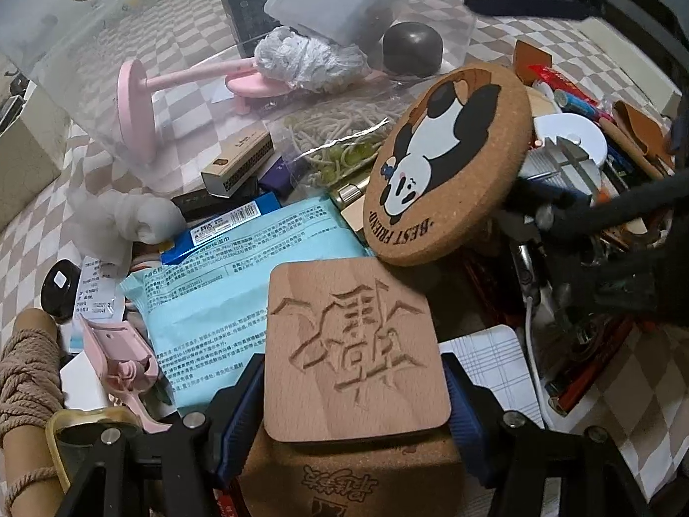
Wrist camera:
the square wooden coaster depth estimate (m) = 0.101
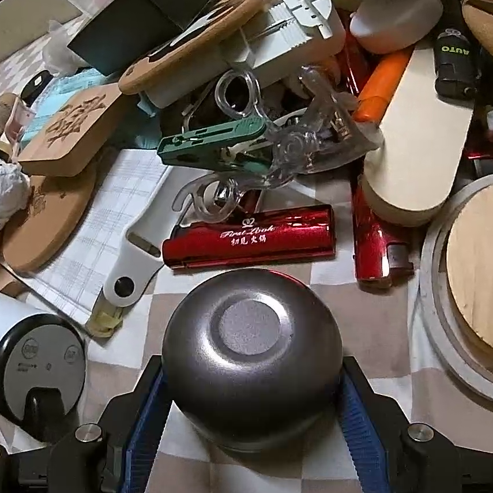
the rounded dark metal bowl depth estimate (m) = 0.092
